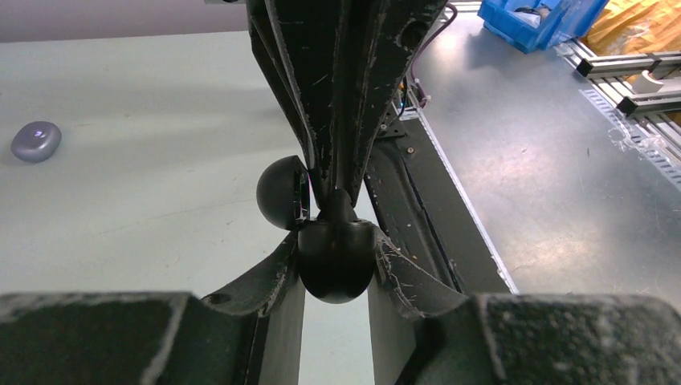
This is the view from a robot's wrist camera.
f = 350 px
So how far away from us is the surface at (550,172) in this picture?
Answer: 20.3 inches
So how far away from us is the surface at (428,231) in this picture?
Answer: 17.3 inches
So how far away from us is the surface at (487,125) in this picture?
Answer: 22.5 inches
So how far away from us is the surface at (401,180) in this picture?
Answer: 19.2 inches
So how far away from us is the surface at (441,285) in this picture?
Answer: 3.4 inches
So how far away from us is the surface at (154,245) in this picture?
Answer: 15.9 inches
